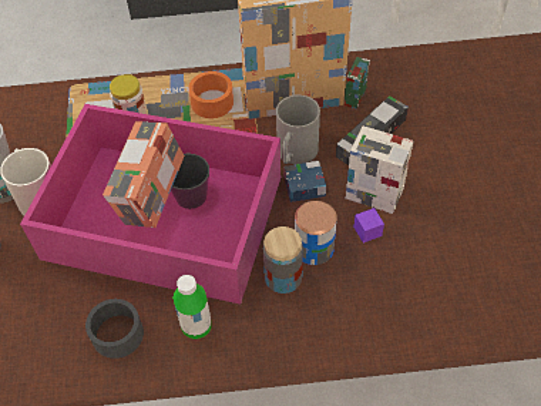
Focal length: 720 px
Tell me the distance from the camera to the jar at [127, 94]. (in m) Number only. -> 1.48
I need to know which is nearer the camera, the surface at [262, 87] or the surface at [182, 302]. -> surface at [182, 302]
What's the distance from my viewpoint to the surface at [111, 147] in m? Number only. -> 1.51
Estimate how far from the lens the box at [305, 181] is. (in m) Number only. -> 1.42
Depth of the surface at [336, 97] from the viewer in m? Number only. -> 1.56
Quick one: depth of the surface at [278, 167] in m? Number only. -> 1.41
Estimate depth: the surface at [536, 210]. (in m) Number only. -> 1.41
